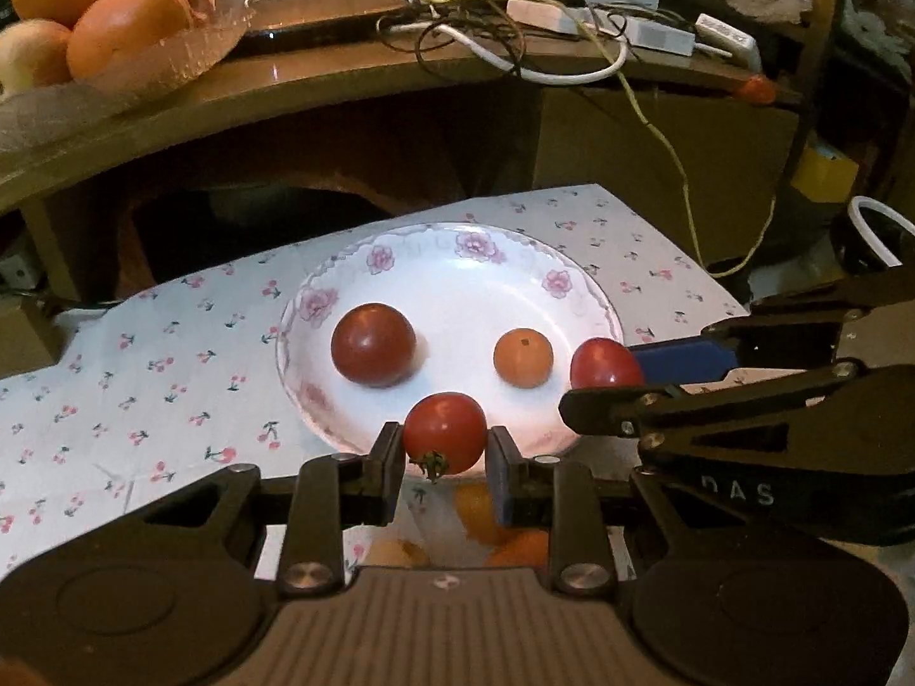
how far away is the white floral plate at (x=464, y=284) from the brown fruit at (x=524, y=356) 3.3 inches
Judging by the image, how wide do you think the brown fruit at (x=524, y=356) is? 1.3 inches
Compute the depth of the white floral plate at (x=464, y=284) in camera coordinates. 12.0 inches
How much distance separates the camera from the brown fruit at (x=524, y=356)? 9.4 inches
